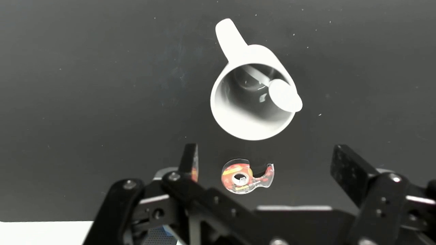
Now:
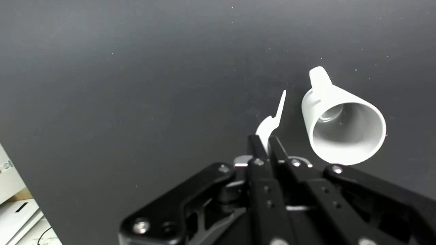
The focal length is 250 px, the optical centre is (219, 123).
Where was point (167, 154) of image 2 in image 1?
[81, 114]
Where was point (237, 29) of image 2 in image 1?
out of view
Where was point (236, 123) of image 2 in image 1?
[159, 84]
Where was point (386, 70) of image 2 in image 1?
[326, 39]
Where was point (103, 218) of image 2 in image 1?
[15, 180]
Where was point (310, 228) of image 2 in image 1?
on the gripper
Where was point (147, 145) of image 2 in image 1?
[56, 101]
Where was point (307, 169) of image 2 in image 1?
on the gripper
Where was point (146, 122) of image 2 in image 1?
[53, 74]
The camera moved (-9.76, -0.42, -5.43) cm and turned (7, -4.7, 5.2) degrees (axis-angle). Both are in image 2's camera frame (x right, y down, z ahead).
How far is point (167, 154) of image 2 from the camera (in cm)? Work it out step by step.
Same point in image 1: (81, 114)
Lens distortion: small
Corrected for the turn = (81, 114) rotated by (-7, 4.7, -5.2) degrees = (107, 156)
Parallax in x = 107 - 167 = -60 px
Pixels from centre = 107 - 219 = -112 px
Depth = (focal length * move right - pixels from centre * move ahead) / parallax = (250 * (-9.76) - (-112) * (-5.43)) / (-60) = (-2440 - 608.16) / (-60) = -3048.16 / (-60) = 50.8 cm
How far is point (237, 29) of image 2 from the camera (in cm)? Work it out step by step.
Same point in image 1: out of view, so can't triangulate
Depth ~ 40.0 cm
